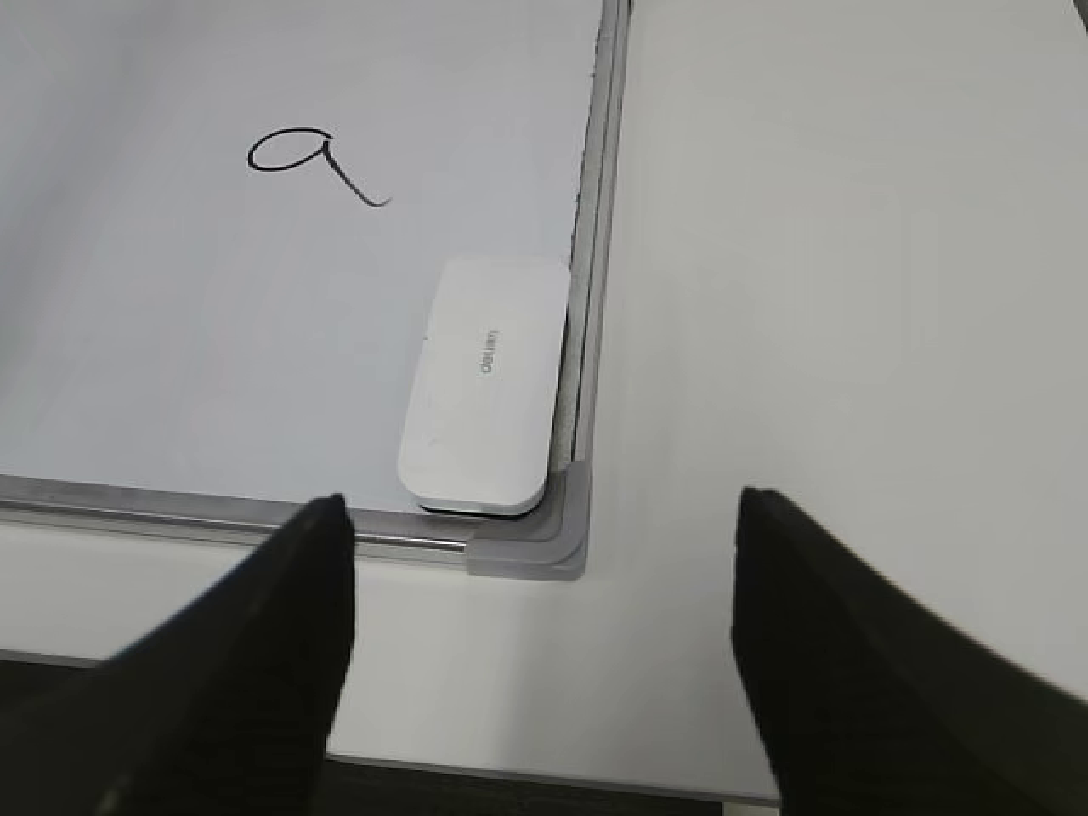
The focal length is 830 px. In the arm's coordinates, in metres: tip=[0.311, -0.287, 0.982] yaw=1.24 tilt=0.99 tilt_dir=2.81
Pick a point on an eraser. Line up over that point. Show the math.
Eraser: pixel (485, 383)
Where the gripper would land: (534, 761)
Offset right in the picture ≈ -0.020 m
Offset up in the picture ≈ 0.147 m
Picture right, in the arm's axes = (cos(yaw), sin(yaw)) = (cos(1.24), sin(1.24)) = (0.325, 0.946)
Picture up, in the arm's axes = (-sin(yaw), cos(yaw)) = (-0.946, 0.325)
Move = offset right * picture right + offset up * picture up = -0.020 * (0.325, 0.946) + 0.147 * (-0.946, 0.325) = (-0.146, 0.029) m
New position = tip + move = (0.311, -0.287) + (-0.146, 0.029) = (0.165, -0.258) m
Distance to move = sqrt((-0.146)^2 + 0.029^2) = 0.149 m
Lined up to begin with (within 0.02 m)? 0.149 >= 0.02, so no
